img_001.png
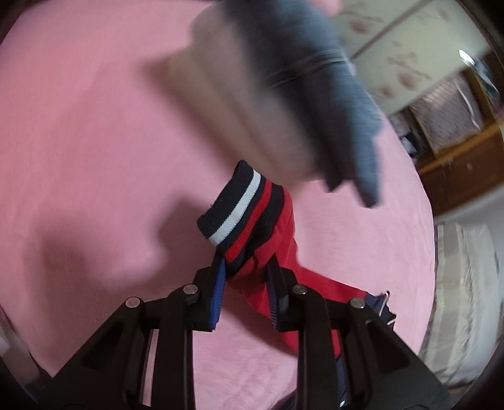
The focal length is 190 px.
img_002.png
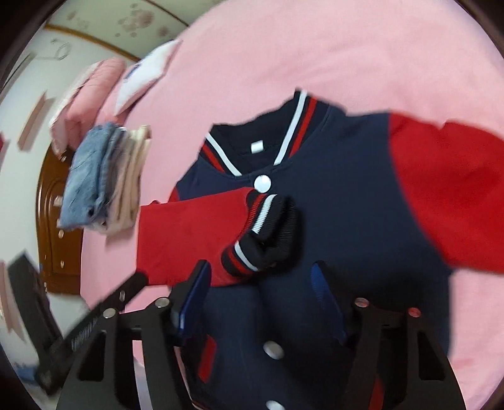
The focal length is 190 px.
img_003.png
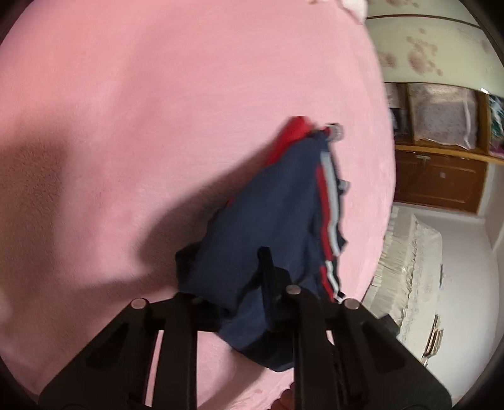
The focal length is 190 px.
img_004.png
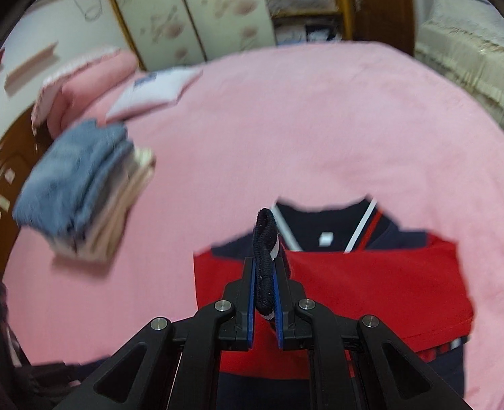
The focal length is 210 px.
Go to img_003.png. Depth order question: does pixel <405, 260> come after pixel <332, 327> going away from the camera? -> Yes.
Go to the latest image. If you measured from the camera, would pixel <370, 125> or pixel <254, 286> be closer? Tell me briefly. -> Pixel <254, 286>.
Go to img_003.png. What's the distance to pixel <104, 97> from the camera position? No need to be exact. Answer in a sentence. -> Pixel <104, 97> sits about 7 centimeters away.
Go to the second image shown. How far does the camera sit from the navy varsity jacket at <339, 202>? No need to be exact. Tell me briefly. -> Depth: 15 centimeters.
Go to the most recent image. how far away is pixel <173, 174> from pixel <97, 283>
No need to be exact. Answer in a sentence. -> It's about 29 centimeters.
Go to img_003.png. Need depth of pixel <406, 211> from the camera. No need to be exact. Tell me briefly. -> Estimated at 188 centimeters.
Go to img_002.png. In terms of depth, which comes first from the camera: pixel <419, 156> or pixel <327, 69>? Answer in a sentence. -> Pretty sure it's pixel <419, 156>.
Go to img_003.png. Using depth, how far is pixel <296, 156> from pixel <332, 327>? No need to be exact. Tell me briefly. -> Roughly 13 centimeters in a straight line.
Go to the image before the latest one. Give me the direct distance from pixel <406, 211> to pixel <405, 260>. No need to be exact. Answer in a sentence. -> That's roughly 85 centimeters.
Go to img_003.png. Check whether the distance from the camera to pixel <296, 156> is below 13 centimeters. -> No.
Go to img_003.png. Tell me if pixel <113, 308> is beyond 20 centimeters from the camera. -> No.
